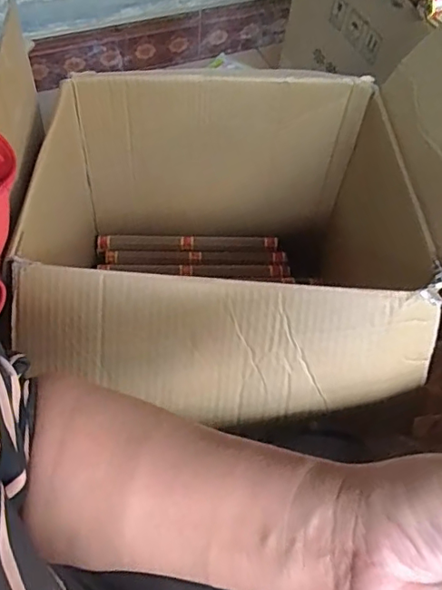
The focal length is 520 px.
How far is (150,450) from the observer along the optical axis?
259 millimetres

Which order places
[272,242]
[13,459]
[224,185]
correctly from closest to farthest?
[13,459], [224,185], [272,242]

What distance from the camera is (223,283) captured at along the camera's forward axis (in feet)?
1.627

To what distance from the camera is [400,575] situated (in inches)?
8.25

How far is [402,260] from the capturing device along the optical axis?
2.321 feet

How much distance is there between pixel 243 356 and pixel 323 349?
76mm

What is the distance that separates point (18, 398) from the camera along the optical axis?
266 mm

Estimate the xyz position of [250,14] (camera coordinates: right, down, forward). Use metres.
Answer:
(0.079, -0.735, 1.304)

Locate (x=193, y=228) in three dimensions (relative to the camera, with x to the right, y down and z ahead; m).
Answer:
(-0.048, -0.118, 0.898)

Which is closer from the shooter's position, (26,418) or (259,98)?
(26,418)

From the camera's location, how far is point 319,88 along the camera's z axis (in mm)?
689

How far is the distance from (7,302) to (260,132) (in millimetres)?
432

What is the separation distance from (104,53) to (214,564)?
1.263 meters

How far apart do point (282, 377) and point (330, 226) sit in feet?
1.308

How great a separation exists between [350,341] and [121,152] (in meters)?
0.443

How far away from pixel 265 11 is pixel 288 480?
4.464 feet

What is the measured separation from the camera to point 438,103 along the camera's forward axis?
0.570 metres

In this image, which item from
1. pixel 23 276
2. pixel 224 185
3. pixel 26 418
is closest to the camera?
pixel 26 418

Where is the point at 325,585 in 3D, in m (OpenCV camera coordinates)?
(0.041, 0.115, 0.226)

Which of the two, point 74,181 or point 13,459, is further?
point 74,181

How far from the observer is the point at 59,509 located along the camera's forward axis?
0.837 feet

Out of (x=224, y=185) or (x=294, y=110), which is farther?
(x=224, y=185)

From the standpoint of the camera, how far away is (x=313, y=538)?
22.6 cm
